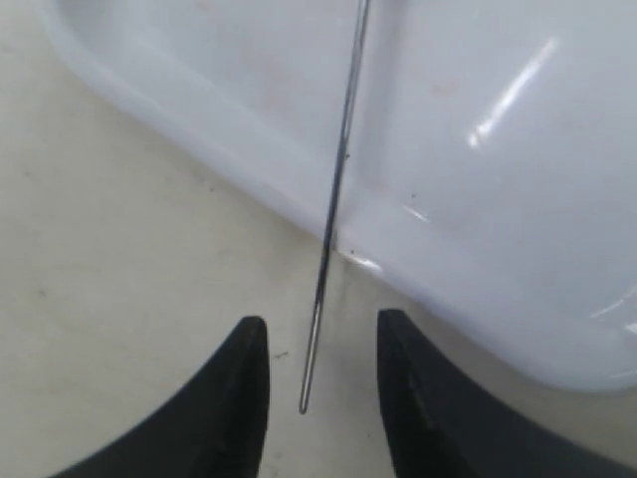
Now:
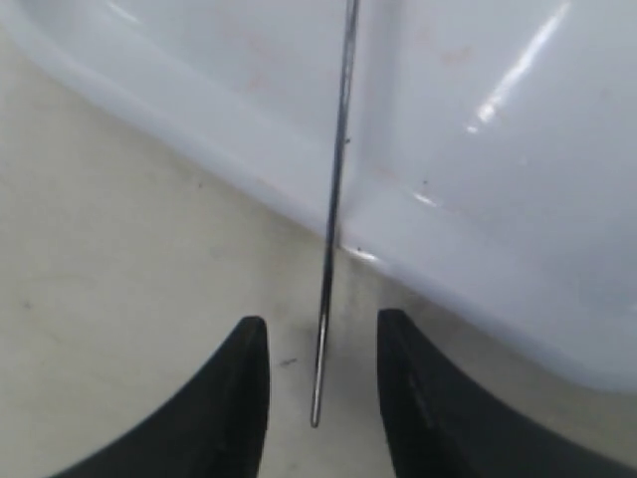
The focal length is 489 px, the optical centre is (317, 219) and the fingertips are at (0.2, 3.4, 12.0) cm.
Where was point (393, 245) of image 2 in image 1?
[384, 250]
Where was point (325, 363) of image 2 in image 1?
[315, 356]
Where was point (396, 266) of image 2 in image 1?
[385, 269]
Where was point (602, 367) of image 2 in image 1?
[563, 367]
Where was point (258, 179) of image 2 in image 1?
[264, 184]
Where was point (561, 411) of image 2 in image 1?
[527, 409]
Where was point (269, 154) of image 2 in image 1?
[277, 164]
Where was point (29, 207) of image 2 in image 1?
[51, 201]
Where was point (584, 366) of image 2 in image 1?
[548, 366]
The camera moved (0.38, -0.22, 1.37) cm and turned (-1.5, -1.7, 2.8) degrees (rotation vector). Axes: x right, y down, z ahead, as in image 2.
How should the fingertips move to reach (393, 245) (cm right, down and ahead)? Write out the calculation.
Match in image 1: (384, 250)
Lens distortion: small
Without the rotation = (384, 250) rotated by (1.5, 1.7, -2.8) degrees = (400, 234)
Parallax in y = 234 - 245 = -11 px
Pixels from centre = 234 - 219 = 15 px
Depth = (focal length · move down - pixels from centre · move ahead) / parallax = (489 · (-0.22) - 15 · 1.37) / (-11) = (-107.58 - 20.55) / (-11) = -128.13 / (-11) = 11.6 cm
Right of the camera = (x - centre x) · depth / focal length = (393 - 317) · 11.6 / 489 = 1.8 cm
Down from the camera = (y - centre y) · depth / focal length = (245 - 219) · 11.6 / 489 = 0.6 cm
From the fingertips = (right, down, depth) - fingertips = (1.8, 0.6, 11.6) - (0.2, 3.4, 12.0) = (1.6, -2.8, -0.4) cm
Would closing now pinch that exact spot? no
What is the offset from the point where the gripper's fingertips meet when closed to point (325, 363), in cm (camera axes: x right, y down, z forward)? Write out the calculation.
Match in image 1: (315, 356)
Lens distortion: small
Without the rotation = (315, 356) rotated by (1.5, 1.7, -2.8) degrees = (336, 342)
Parallax in y = 342 - 363 = -21 px
Pixels from centre = 342 - 219 = 123 px
Depth = (focal length · move down - pixels from centre · move ahead) / parallax = (489 · (-0.22) - 123 · 1.37) / (-21) = (-107.58 - 168.51) / (-21) = -276.09 / (-21) = 13.1 cm
Right of the camera = (x - centre x) · depth / focal length = (325 - 317) · 13.1 / 489 = 0.2 cm
Down from the camera = (y - centre y) · depth / focal length = (363 - 219) · 13.1 / 489 = 3.9 cm
From the fingertips = (right, down, depth) - fingertips = (0.2, 3.9, 13.1) - (0.2, 3.4, 12.0) = (0.0, 0.5, 1.1) cm
Would closing now pinch that exact spot? maybe
